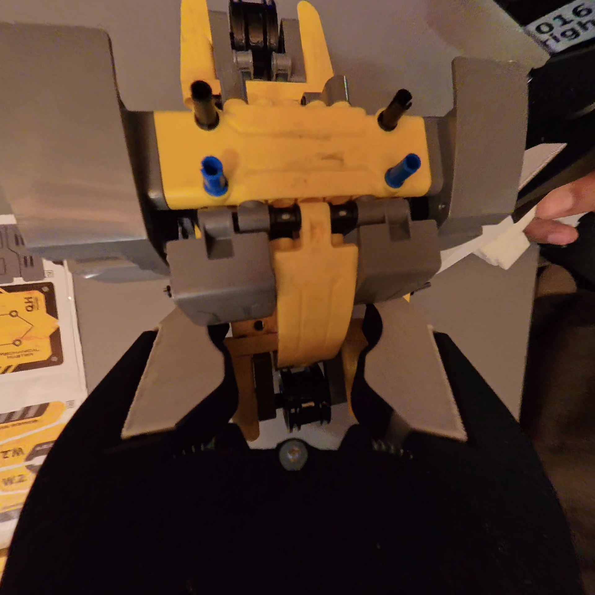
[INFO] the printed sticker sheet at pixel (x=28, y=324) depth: 149 mm.
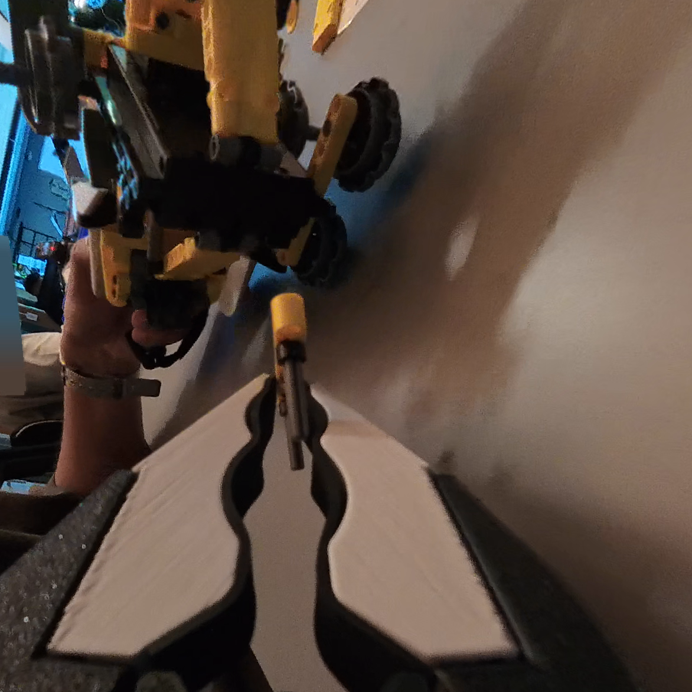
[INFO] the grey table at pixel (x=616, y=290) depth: 126 mm.
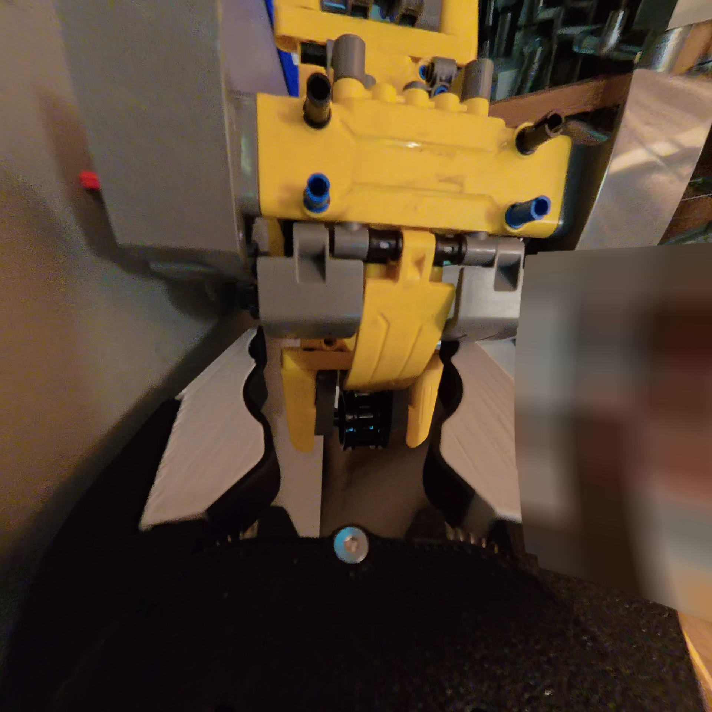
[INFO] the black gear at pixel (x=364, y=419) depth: 126 mm.
